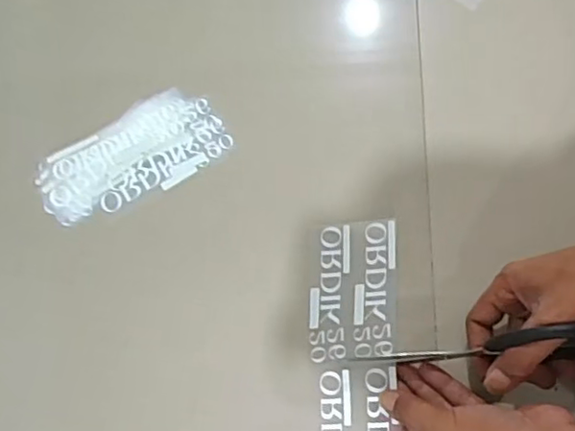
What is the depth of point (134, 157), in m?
0.545
